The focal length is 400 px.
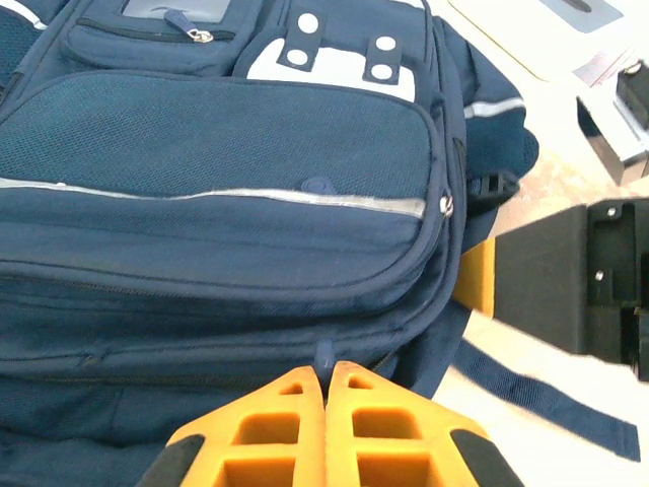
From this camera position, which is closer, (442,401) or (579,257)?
(579,257)

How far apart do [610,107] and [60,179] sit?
0.251 metres

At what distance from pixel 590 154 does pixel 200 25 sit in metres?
0.403

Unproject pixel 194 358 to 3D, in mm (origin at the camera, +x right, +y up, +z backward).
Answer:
(-58, -55, -183)

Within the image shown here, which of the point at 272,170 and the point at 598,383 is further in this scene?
the point at 598,383

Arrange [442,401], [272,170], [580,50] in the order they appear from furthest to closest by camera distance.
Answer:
[580,50]
[442,401]
[272,170]

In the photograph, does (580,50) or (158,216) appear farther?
(580,50)

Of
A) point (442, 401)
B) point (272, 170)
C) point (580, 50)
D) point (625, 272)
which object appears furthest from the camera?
point (580, 50)

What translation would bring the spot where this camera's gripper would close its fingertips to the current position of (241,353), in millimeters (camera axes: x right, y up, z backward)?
(-37, -18, -90)

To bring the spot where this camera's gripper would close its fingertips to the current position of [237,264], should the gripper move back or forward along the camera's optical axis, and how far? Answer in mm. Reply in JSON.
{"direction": "forward", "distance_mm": 82}

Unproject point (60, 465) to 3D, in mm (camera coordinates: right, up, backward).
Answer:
(-130, -112, -196)

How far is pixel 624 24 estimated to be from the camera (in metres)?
0.464

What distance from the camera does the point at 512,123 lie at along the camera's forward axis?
0.847 feet

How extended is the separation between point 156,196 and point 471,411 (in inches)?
9.17

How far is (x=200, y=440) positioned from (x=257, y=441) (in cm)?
1.4

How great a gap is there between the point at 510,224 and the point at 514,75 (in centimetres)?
22.1

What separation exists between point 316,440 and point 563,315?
13.4 centimetres

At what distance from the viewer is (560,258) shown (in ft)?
0.519

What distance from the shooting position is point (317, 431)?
64mm

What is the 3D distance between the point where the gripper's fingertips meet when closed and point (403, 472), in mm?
36

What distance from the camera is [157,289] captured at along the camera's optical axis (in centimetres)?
16.6

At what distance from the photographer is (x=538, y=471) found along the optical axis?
249mm

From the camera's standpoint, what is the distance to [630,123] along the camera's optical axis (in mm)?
164

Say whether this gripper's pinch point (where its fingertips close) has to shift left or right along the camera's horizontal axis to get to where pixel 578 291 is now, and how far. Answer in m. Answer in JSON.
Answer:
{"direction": "right", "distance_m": 0.100}

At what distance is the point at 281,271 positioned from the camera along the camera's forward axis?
0.176 metres

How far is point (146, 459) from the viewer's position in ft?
0.657

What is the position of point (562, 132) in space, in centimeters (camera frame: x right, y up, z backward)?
(26.3, 11.8, -42.6)
